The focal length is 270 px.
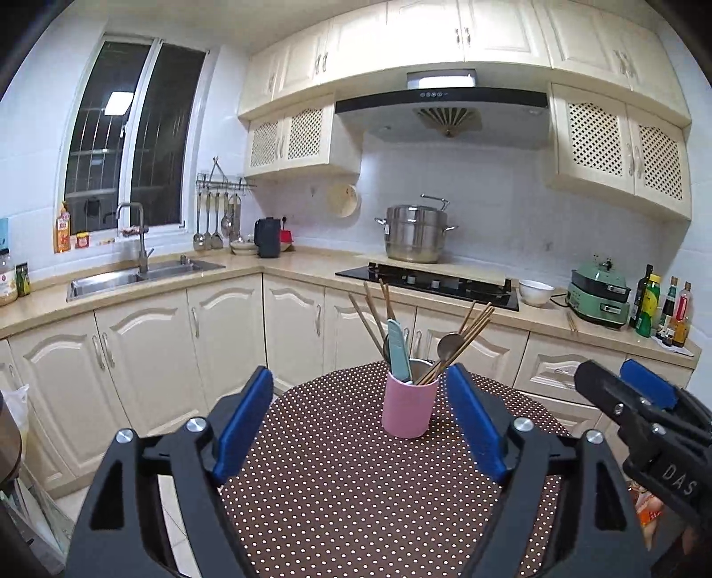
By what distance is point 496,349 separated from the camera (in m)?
0.814

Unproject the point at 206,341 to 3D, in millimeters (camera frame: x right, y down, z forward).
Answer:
(-685, 199, 1088)

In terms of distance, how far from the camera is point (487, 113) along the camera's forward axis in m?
0.845

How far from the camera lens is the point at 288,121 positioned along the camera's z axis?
4.496 feet

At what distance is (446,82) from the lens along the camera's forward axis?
0.846 m

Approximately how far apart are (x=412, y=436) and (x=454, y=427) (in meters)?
0.081

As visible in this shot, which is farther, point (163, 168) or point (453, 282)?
point (163, 168)

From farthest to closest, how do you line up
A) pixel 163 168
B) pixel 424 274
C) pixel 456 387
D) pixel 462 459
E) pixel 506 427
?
1. pixel 163 168
2. pixel 424 274
3. pixel 462 459
4. pixel 456 387
5. pixel 506 427

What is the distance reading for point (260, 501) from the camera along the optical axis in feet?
0.817

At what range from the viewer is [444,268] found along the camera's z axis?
110.9 cm

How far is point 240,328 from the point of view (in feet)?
4.141

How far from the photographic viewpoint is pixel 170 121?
1.129 metres

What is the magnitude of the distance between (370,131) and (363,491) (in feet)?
5.042

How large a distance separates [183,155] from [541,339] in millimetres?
2067

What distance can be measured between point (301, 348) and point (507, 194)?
1.274m

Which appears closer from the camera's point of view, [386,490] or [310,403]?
[386,490]

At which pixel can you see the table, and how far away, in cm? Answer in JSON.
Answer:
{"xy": [356, 498], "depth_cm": 27.6}

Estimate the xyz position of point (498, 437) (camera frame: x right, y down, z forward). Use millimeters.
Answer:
(44, 44, 70)
